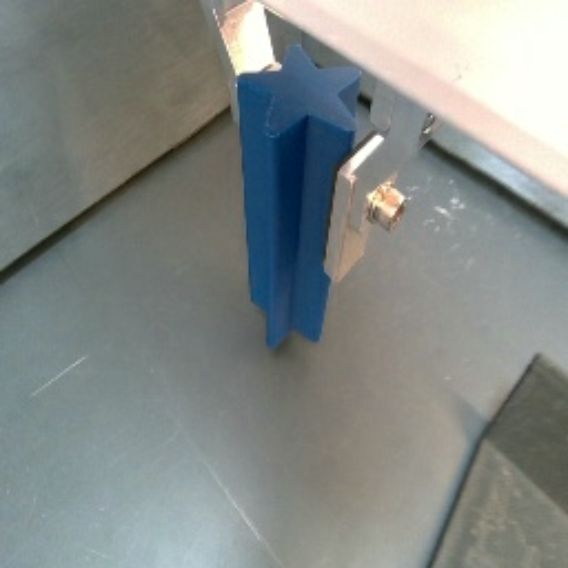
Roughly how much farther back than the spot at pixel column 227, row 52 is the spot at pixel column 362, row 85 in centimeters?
~19.0 cm

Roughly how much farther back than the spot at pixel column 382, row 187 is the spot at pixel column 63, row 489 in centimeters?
~5.4 cm

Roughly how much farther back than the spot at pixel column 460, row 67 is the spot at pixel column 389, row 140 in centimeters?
~3.2 cm

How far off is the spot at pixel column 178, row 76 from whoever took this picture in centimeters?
~26.6 cm

